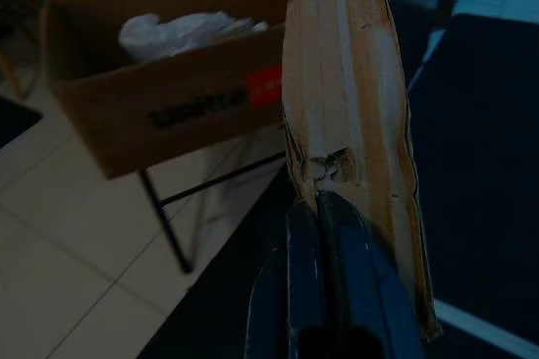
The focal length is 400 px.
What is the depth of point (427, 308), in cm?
10.1
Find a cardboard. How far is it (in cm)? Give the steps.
Pixel: (343, 85)
Endpoints: (289, 168), (411, 150)
Size in pixels = √((411 − 289)² + (168 − 150)²) = 123 px
True size ≈ 3.7 cm
Distance = focal length × true size / size in pixels = 400 × 3.7 / 123 = 12.0 cm
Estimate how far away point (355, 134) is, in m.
0.120
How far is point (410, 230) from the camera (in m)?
0.109
